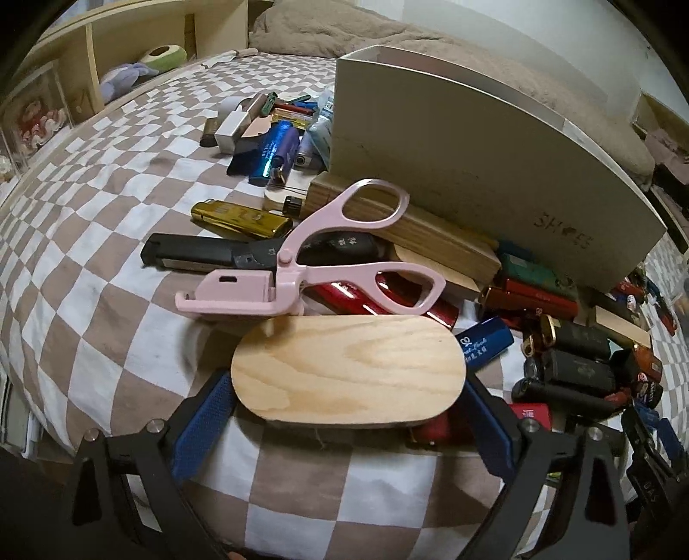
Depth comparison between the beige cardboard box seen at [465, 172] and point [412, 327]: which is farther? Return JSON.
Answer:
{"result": "beige cardboard box seen at [465, 172]"}
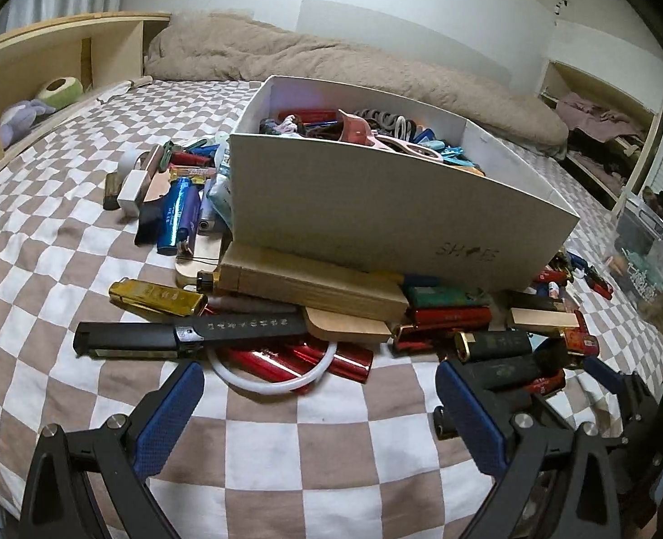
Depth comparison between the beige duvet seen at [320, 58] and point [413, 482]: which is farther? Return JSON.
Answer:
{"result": "beige duvet seen at [320, 58]"}
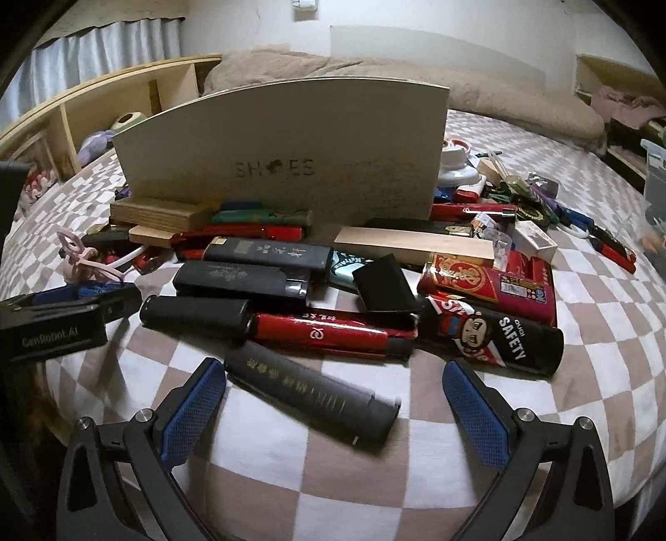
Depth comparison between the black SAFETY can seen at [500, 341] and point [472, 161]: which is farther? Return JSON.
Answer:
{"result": "point [472, 161]"}
